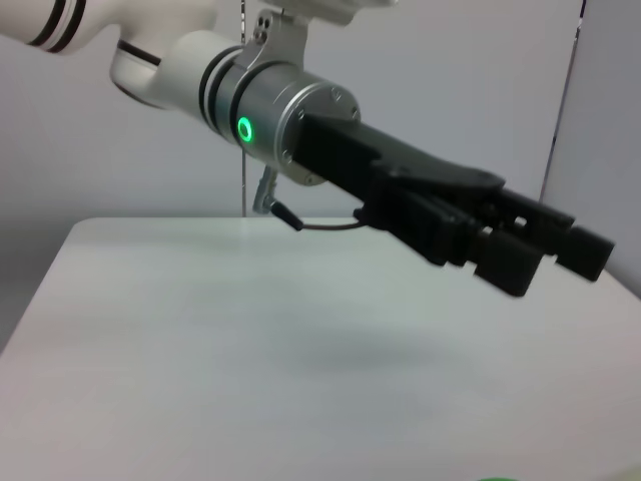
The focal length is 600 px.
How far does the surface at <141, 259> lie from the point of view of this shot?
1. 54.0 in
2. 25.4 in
2.
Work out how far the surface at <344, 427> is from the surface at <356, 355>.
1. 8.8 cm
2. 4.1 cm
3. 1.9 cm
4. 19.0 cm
1.
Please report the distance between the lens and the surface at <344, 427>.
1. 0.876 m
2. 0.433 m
2.
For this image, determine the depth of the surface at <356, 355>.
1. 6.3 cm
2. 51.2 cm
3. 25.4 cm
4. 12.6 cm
2.
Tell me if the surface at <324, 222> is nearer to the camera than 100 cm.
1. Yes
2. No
1.
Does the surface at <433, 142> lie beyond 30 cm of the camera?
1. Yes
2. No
1.
